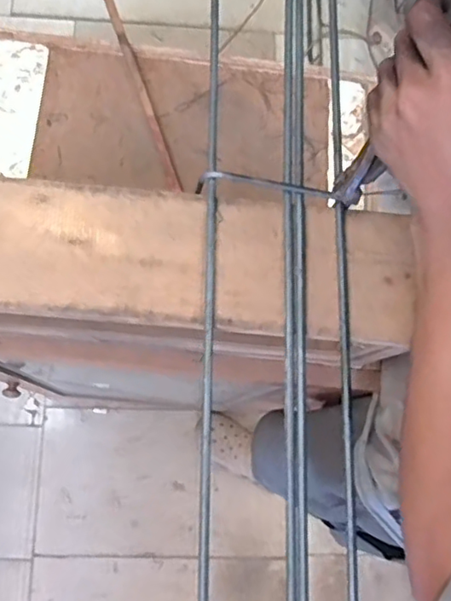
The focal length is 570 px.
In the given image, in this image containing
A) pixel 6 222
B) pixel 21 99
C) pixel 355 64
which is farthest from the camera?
pixel 355 64

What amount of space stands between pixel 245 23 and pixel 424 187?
5.379 ft

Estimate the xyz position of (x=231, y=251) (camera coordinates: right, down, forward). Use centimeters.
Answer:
(0.2, -3.9, 43.1)

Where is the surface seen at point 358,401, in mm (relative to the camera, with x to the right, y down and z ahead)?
(140, 107, 631)

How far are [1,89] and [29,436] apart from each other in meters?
0.994

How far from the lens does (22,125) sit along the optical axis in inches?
23.40

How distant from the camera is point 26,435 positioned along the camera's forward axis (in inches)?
54.27

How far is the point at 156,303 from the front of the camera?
416 mm

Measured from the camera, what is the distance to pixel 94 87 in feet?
2.033

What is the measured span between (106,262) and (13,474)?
1137 millimetres

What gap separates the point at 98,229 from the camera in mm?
421

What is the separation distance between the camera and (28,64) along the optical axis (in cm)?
60.7

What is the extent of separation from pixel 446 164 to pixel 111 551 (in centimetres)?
127.3

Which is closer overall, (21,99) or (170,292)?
(170,292)

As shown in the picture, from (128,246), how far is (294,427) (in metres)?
0.179

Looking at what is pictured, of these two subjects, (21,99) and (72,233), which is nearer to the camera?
(72,233)

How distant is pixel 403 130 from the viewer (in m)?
0.333

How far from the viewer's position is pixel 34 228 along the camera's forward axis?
0.415m

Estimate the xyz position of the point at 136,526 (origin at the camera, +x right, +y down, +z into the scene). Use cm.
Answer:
(-21.9, 53.7, 136.3)

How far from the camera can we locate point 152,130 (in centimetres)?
60.6

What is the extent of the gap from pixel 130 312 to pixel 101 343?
0.468 ft

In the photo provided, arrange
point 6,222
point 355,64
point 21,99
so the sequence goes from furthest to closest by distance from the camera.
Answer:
1. point 355,64
2. point 21,99
3. point 6,222
